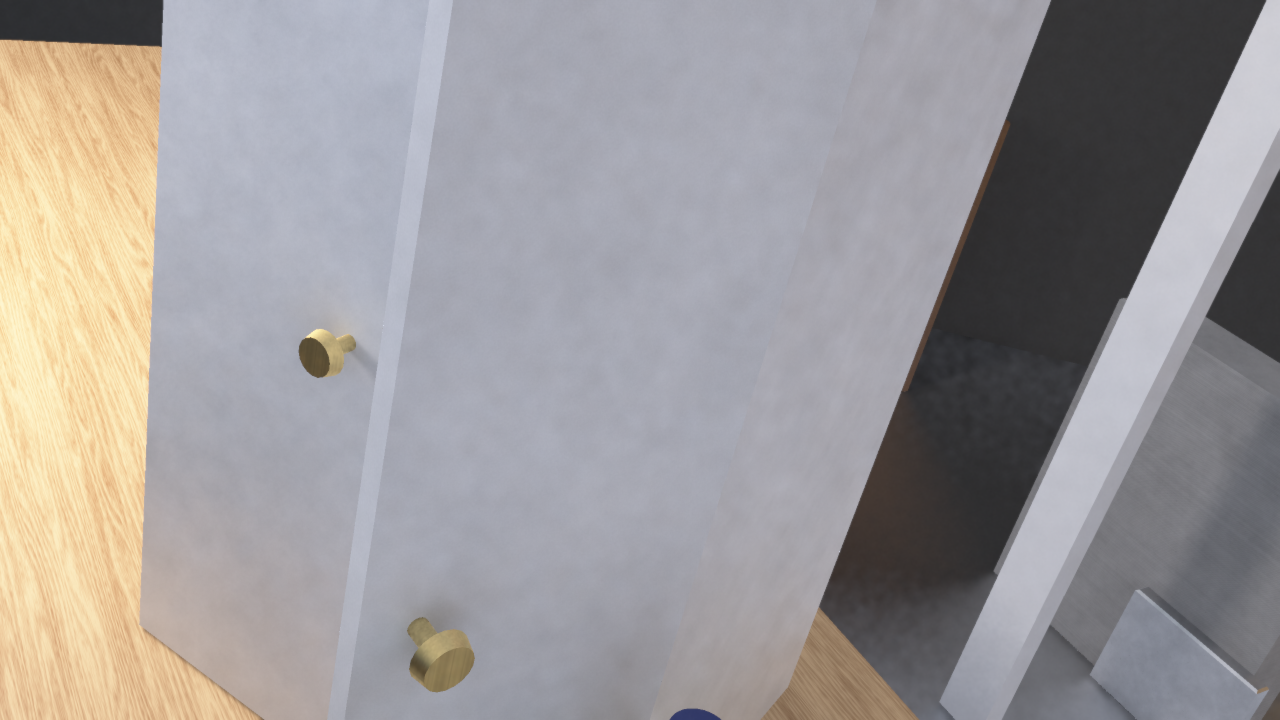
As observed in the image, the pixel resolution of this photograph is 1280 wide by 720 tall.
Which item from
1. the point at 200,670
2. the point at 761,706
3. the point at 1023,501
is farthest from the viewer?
the point at 1023,501

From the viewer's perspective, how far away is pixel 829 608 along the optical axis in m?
2.273

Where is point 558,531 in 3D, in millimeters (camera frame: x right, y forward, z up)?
(-36, 569, -77)

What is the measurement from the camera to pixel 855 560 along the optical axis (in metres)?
2.416

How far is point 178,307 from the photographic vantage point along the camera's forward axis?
80.4cm

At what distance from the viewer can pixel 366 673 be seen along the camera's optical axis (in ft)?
1.774

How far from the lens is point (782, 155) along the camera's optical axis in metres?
0.526

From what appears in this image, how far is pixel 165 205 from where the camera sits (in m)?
0.779

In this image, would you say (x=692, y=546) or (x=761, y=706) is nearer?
(x=692, y=546)

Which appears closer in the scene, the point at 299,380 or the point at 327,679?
the point at 299,380

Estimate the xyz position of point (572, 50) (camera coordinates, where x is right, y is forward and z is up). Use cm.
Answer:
(-2.3, 43.3, 10.5)

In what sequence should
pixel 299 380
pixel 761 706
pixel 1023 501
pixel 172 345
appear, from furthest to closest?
pixel 1023 501 > pixel 761 706 > pixel 172 345 > pixel 299 380

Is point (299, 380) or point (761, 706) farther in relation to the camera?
point (761, 706)

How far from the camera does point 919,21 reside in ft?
1.910

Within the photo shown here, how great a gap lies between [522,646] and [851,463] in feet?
1.154

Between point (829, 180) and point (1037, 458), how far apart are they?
2.502 metres

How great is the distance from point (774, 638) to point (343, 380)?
376 millimetres

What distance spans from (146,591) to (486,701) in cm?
43.6

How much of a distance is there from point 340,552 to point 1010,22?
51.0 centimetres

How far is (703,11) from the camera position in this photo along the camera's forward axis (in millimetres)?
459

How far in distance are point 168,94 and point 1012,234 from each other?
280.0cm

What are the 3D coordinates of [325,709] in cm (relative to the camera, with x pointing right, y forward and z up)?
(-21.2, 85.8, -23.6)

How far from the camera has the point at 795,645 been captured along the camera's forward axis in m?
1.003
